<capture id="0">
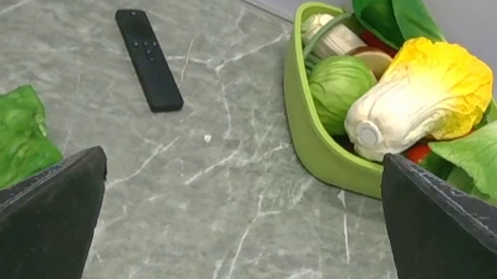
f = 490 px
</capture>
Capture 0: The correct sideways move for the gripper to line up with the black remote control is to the left.
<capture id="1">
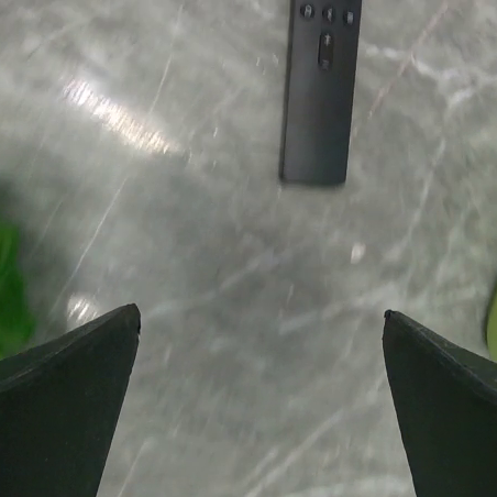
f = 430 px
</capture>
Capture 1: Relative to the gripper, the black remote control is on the right.
